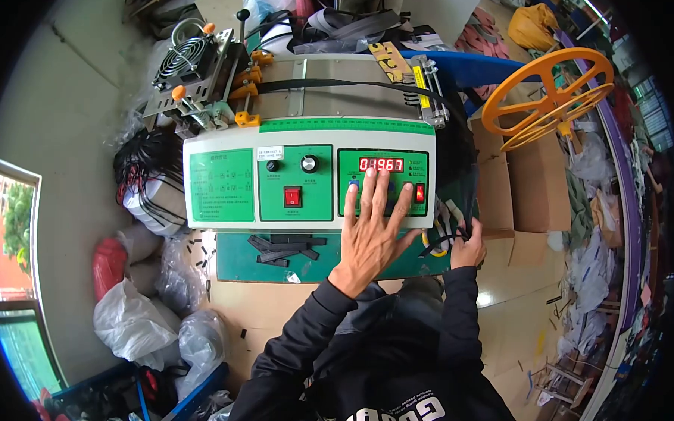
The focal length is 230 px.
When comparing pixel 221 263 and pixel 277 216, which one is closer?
pixel 277 216

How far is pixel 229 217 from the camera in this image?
1.087 feet

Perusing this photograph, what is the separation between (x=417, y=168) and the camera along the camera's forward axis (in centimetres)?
32.1

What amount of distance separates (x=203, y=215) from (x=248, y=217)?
8.3 cm

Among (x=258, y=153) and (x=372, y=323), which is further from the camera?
(x=372, y=323)

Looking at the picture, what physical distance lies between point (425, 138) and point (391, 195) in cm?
10.3

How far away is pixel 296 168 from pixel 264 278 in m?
0.255

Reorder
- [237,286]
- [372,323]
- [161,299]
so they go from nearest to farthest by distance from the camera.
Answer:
[372,323], [161,299], [237,286]

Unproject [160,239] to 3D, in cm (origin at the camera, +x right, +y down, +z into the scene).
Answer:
(-100.8, 15.5, 101.6)

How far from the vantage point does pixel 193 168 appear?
313mm

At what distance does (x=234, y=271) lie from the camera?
0.441 metres

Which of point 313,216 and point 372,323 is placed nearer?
point 313,216

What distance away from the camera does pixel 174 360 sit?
2.536ft

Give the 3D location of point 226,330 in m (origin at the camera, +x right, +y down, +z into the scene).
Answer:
(-0.606, 0.655, 1.029)

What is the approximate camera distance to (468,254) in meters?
0.395

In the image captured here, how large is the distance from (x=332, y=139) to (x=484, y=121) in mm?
322

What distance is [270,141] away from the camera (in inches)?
12.21

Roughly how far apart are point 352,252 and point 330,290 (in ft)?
0.219

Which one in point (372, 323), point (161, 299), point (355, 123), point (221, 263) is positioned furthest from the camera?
point (161, 299)

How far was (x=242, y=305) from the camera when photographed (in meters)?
1.173

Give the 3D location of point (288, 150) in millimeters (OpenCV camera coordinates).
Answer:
(-69, -86, 313)

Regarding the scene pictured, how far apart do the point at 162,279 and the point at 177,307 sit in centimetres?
17.7

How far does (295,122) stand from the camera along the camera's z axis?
31.1 centimetres
